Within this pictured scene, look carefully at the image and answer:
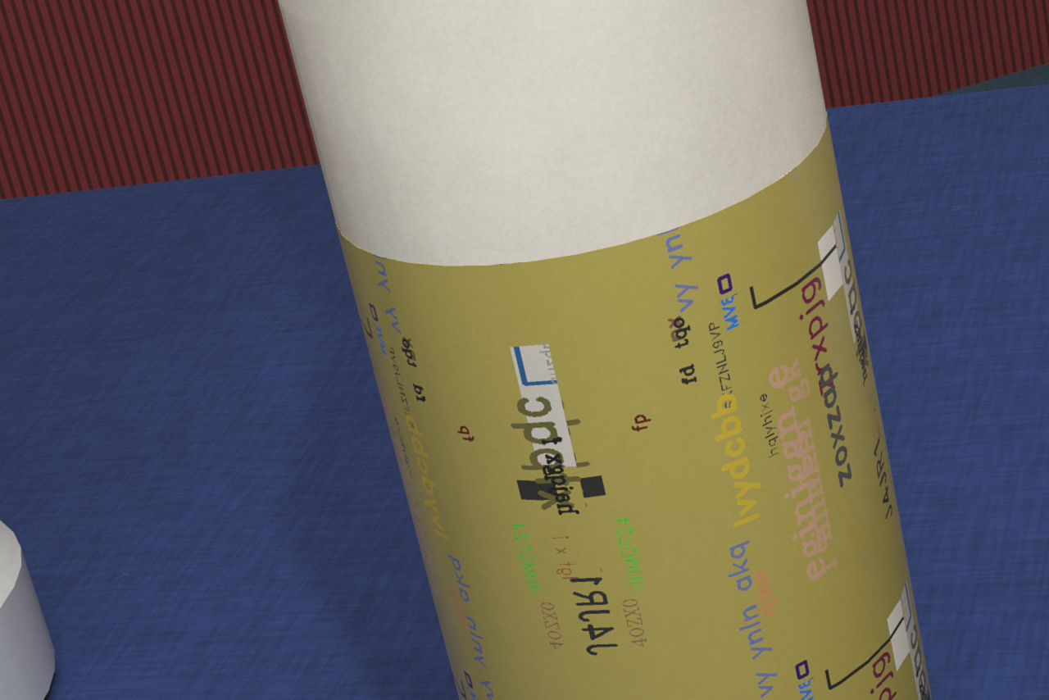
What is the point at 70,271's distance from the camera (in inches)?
34.09

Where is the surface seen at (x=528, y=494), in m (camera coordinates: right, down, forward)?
(0.001, 0.021, 0.396)

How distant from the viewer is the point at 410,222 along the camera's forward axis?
0.384m

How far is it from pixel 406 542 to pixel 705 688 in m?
0.244

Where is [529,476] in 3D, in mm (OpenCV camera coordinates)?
(1, 18, 394)

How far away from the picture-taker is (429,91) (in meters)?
0.371

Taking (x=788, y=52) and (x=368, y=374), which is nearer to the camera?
(x=788, y=52)

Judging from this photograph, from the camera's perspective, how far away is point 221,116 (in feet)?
10.265

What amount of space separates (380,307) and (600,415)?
3.8 centimetres

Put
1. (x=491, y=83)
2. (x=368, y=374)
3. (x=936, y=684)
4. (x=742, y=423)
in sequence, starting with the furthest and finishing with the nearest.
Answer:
1. (x=368, y=374)
2. (x=936, y=684)
3. (x=742, y=423)
4. (x=491, y=83)

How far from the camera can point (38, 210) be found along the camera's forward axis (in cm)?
92.9

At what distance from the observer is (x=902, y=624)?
427 mm

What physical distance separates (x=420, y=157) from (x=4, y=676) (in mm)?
251

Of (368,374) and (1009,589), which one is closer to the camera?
(1009,589)

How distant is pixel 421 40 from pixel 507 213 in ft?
0.089

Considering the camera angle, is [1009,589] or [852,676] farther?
[1009,589]

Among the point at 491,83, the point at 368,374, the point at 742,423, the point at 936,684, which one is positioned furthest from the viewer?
the point at 368,374

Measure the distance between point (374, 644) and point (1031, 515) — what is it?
147 millimetres

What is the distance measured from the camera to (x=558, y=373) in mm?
385

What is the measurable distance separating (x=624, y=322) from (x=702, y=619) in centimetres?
4.9

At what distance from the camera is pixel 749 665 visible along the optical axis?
1.329 ft

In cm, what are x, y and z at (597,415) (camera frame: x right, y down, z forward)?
(1.0, 0.9, 38.7)

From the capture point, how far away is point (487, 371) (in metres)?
0.389
